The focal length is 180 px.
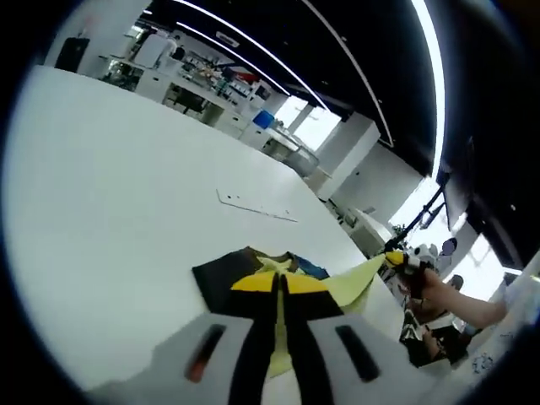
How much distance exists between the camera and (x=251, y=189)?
0.57 m

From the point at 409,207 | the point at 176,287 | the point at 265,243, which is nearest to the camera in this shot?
the point at 176,287

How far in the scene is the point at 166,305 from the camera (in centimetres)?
15.2

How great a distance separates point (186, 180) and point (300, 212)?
1.526ft

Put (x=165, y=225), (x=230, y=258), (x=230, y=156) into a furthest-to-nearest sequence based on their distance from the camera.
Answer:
(x=230, y=156) → (x=230, y=258) → (x=165, y=225)

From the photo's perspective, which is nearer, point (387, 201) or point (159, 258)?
point (159, 258)

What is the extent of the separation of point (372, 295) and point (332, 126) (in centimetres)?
580.2

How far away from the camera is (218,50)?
4502mm

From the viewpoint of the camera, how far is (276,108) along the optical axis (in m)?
6.13

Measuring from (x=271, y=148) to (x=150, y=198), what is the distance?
3.24 meters

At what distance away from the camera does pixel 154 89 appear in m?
1.36

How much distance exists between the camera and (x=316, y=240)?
596 millimetres

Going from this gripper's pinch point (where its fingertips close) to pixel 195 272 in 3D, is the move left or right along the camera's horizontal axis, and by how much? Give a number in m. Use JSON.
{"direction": "left", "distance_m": 0.115}

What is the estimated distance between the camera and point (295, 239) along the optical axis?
0.50 m

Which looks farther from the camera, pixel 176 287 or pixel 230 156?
pixel 230 156

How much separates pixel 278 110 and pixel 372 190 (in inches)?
171.80

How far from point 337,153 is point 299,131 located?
2.36 meters

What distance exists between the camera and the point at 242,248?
33.3 centimetres

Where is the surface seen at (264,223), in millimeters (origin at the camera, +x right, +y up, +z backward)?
(-35, -66, -464)

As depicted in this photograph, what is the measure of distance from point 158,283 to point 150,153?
12.65 inches

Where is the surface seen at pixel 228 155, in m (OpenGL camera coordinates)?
(-0.198, 0.169, -0.678)

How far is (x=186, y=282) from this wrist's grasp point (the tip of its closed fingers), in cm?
15.6

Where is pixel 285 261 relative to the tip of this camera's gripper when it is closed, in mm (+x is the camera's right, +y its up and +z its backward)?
(20, -90, -256)

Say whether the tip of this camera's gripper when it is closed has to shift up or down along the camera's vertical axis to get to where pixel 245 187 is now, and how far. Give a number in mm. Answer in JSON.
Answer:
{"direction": "up", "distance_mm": 83}

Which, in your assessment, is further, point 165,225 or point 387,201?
point 387,201

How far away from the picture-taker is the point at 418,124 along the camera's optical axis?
2.64 meters

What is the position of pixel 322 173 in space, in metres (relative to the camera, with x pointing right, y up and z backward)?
(1.010, 0.556, -3.912)
